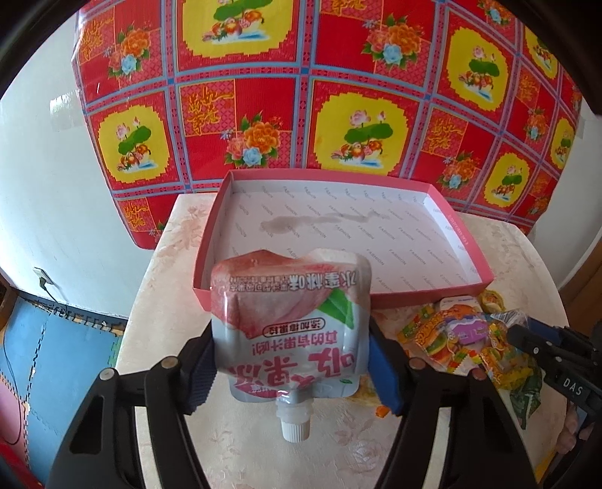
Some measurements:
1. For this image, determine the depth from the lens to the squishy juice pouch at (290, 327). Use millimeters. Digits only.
92
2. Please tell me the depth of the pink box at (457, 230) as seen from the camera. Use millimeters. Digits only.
226
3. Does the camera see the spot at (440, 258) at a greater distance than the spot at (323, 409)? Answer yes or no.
Yes.
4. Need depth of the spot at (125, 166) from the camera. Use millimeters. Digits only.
239
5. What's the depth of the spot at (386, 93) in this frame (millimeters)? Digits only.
192
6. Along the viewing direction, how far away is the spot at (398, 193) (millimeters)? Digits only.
285
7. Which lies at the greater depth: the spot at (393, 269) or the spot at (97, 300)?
spot at (97, 300)
